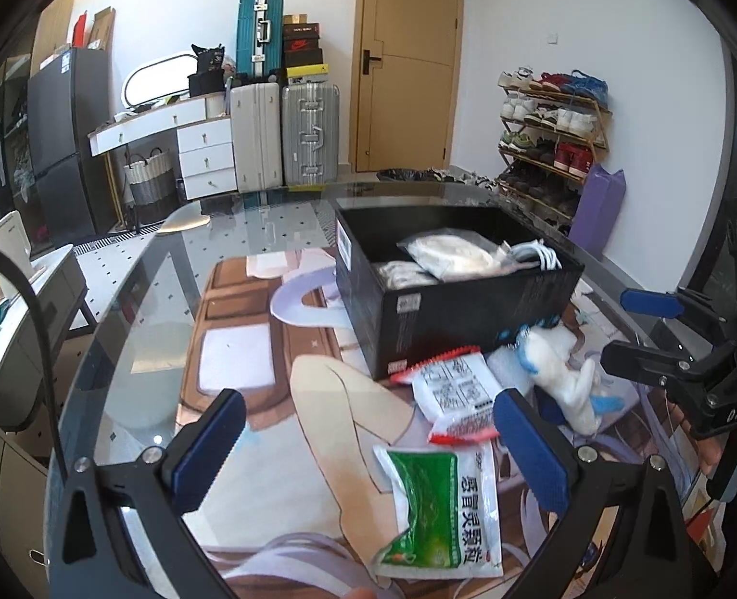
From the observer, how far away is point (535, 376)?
5.90 inches

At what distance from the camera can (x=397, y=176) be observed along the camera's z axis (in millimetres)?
1291

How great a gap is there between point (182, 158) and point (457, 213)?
183.0 cm

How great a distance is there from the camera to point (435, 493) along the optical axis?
0.399ft

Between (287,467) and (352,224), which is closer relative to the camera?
(287,467)

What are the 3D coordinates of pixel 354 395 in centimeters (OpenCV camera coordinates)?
(-0.9, 6.1, 18.1)

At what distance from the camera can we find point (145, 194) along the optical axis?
4.589ft

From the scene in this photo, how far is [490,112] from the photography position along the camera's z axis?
1829 millimetres

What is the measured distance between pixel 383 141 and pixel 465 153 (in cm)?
72.3

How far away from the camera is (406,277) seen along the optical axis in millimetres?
217

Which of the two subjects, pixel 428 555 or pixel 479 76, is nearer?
pixel 428 555

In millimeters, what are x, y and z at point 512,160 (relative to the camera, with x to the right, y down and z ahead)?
(984, -955, 1694)

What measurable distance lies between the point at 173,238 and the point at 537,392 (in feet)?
1.568

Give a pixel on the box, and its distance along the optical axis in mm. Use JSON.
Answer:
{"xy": [468, 316], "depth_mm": 177}

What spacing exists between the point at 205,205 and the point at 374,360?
1.571ft

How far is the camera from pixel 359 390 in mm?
184

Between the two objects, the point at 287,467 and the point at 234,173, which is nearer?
the point at 287,467

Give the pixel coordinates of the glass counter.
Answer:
(131, 284)

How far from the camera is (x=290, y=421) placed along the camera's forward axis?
162mm
